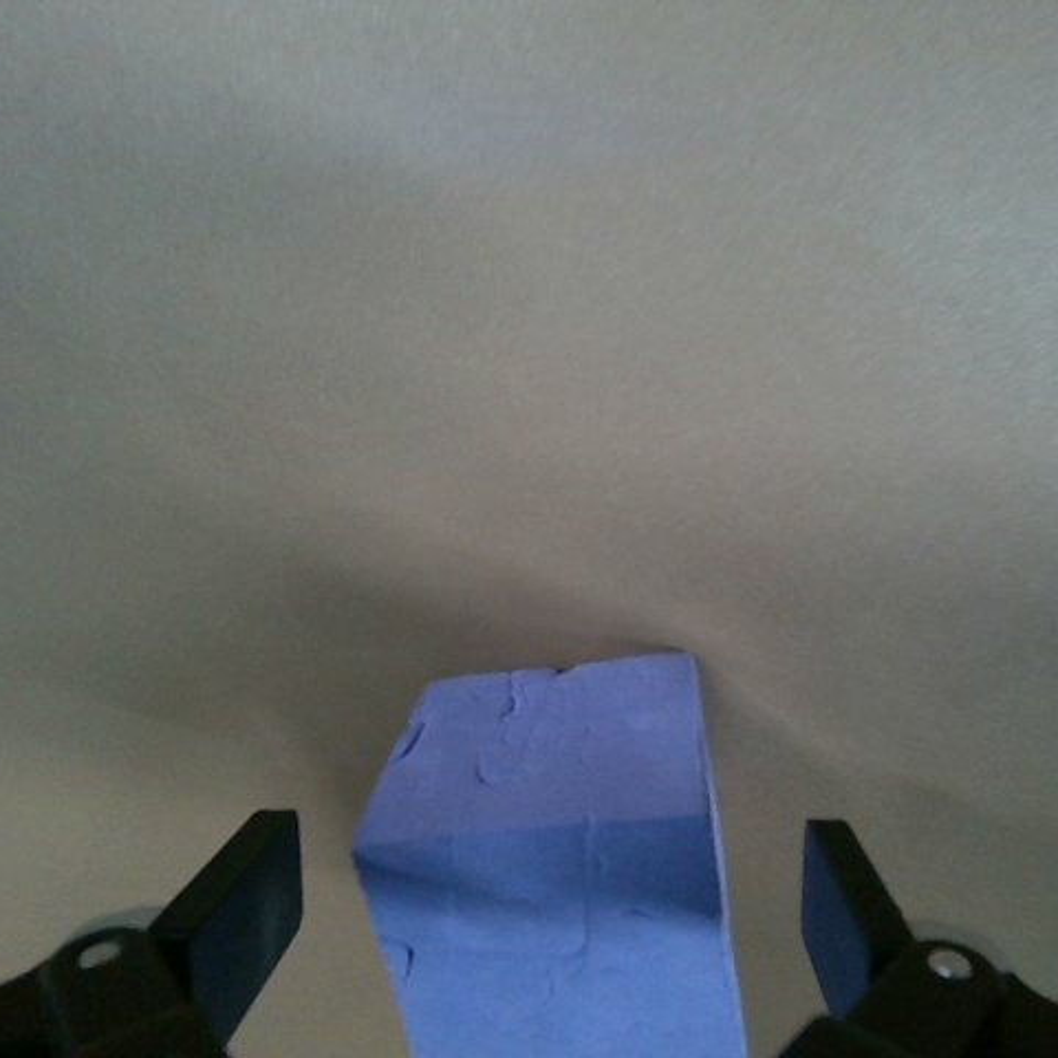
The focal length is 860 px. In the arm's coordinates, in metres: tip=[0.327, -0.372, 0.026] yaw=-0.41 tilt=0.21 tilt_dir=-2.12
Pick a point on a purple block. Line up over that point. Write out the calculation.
Purple block: at (538, 843)
Where the gripper would land: (552, 861)
Offset right in the picture ≈ 0.001 m
Offset up in the picture ≈ 0.022 m
Picture right, in the arm's axes = (cos(yaw), sin(yaw)) = (cos(-0.41), sin(-0.41)) = (0.917, -0.399)
Picture up, in the arm's axes = (-sin(yaw), cos(yaw)) = (0.399, 0.917)
Move = offset right × picture right + offset up × picture up = 0.001 × (0.917, -0.399) + 0.022 × (0.399, 0.917) = (0.010, 0.020) m
Target = tip + move = (0.327, -0.372) + (0.010, 0.020) = (0.337, -0.352) m
Distance to move = √(0.010² + 0.020²) = 0.022 m
Lined up before the move (within 0.02 m)? 0.022 ≥ 0.02, so no
